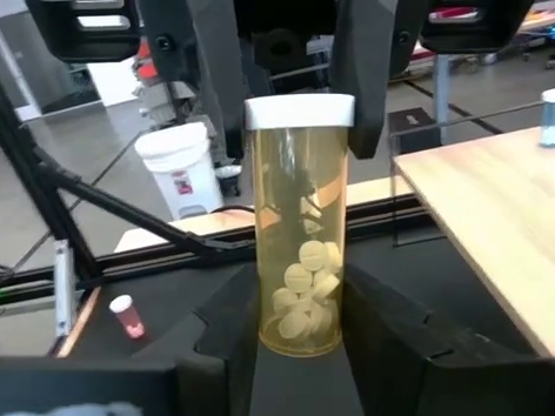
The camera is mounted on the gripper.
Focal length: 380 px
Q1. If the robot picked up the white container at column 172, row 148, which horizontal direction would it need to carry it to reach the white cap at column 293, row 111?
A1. right

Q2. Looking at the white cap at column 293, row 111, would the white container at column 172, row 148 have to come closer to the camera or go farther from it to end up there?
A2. closer

